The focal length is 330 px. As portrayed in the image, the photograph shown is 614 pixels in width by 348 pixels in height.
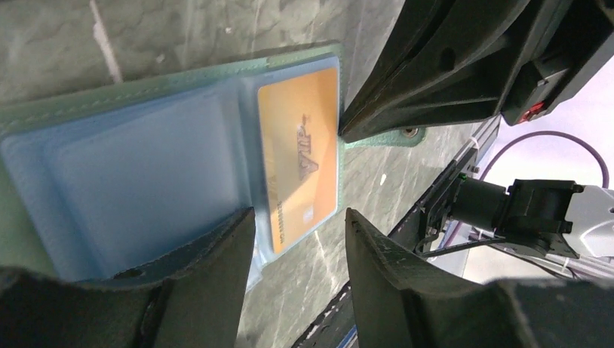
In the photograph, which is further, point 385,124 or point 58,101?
point 385,124

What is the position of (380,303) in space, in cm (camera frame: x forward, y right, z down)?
(7.2, 1.6, 2.9)

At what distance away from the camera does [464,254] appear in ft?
2.511

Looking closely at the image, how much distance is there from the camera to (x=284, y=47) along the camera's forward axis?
0.145 metres

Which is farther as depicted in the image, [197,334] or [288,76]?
[288,76]

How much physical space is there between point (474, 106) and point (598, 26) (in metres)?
0.060

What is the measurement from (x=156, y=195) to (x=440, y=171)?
367mm

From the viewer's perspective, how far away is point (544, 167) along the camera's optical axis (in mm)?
624

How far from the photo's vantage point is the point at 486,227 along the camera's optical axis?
0.412 meters

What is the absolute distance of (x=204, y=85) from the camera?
0.119 meters

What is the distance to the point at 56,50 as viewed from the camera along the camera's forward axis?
84mm

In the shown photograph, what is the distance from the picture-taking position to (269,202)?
0.158 m

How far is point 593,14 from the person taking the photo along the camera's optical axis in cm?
10.4

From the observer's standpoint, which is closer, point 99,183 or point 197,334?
point 197,334

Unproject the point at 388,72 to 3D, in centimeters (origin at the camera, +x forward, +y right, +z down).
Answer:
(14.7, 3.7, -4.6)

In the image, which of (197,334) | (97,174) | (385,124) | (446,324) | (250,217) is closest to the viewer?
(446,324)

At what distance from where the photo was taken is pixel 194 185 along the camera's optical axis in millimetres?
124

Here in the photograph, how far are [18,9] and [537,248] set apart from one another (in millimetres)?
445

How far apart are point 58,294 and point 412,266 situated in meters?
0.071

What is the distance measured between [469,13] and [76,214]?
0.446 feet

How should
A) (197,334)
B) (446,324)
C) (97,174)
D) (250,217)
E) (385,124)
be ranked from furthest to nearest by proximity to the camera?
(385,124) > (250,217) > (97,174) > (197,334) > (446,324)

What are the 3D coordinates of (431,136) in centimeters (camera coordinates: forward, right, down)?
(33.9, 13.1, -4.0)

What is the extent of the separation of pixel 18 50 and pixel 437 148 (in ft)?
1.187
